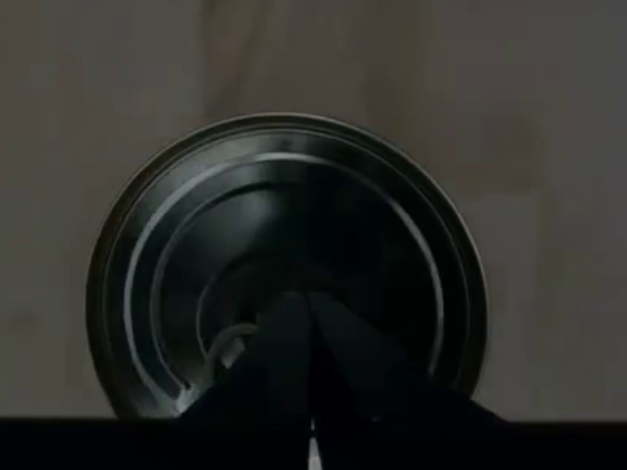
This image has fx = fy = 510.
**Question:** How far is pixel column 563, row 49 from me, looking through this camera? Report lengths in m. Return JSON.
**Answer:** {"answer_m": 0.136}

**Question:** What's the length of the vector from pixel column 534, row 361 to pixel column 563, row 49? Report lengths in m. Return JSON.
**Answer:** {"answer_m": 0.083}

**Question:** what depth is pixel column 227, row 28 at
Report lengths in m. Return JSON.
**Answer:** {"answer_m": 0.138}

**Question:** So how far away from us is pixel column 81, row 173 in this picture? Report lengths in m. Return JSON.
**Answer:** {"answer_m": 0.144}

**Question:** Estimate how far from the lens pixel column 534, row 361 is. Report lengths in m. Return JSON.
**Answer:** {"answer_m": 0.145}

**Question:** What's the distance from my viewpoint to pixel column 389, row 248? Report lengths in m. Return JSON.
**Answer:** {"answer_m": 0.137}

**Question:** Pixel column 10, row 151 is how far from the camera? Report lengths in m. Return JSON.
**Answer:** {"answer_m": 0.144}

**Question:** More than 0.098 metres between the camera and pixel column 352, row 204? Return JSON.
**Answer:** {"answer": true}

